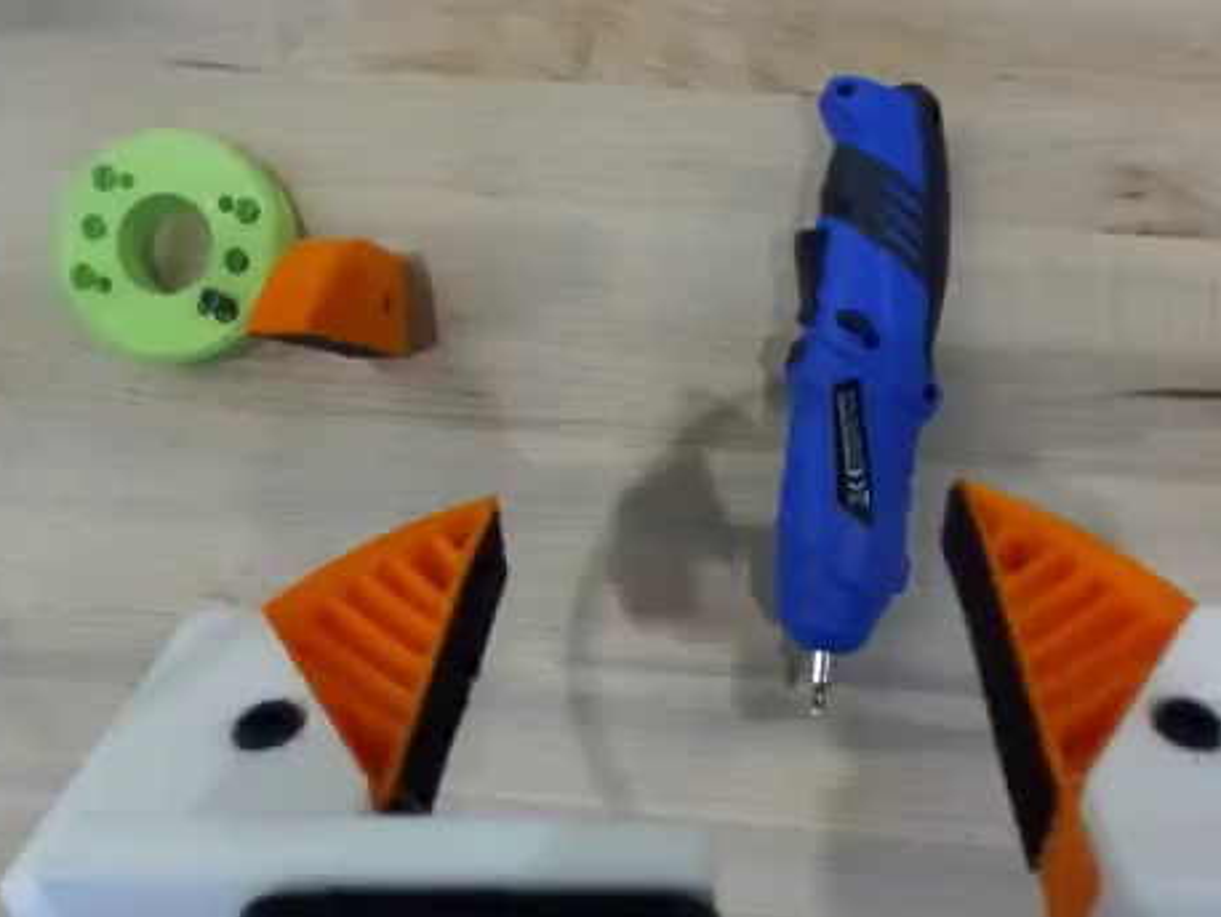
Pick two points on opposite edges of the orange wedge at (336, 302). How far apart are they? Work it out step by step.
Real span ≈ 3.8 cm
Endpoints: (333, 350), (341, 238)
Span in the image = √((341 - 333)² + (350 - 238)²) = 112 px
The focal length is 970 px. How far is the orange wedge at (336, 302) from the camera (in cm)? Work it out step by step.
Depth = focal length × real span / span in the image = 970 × 3.8 / 112 = 32.9 cm
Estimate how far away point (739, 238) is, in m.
0.38
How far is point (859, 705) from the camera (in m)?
0.38
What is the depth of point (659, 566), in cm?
38.5
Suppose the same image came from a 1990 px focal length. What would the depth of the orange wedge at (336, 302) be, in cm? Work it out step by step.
Depth = focal length × real span / span in the image = 1990 × 3.8 / 112 = 67.5 cm
